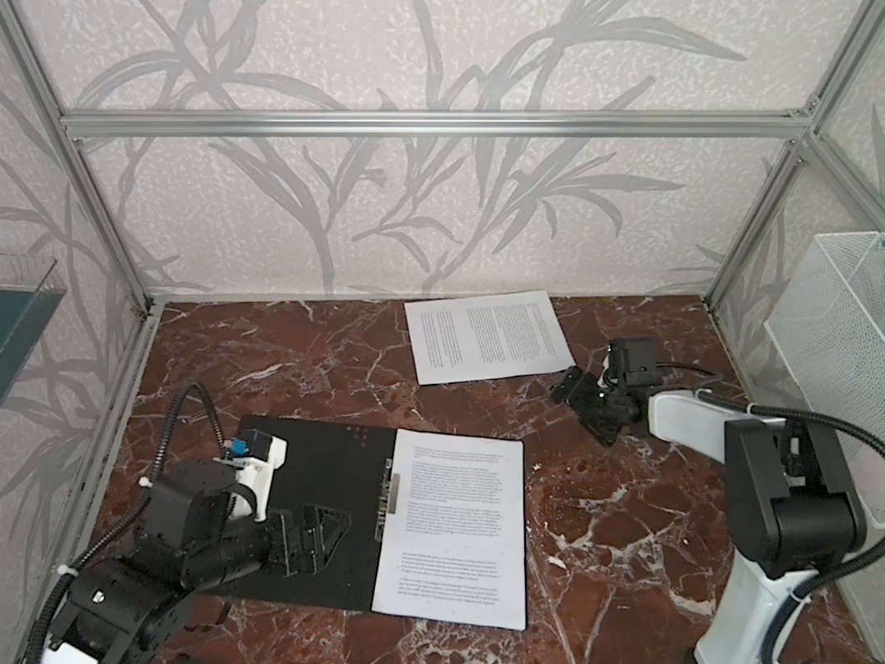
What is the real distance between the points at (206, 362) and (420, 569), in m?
0.560
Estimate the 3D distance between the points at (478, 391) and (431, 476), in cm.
19.7
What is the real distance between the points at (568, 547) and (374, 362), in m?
0.470
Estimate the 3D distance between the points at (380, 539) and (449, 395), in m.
0.300
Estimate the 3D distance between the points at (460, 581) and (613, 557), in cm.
23.4
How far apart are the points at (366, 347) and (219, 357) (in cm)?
27.9
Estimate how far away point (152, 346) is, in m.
1.167
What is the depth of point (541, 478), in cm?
98.6
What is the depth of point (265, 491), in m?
0.627
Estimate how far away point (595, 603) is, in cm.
86.1
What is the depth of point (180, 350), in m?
1.166
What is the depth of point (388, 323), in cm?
120.4
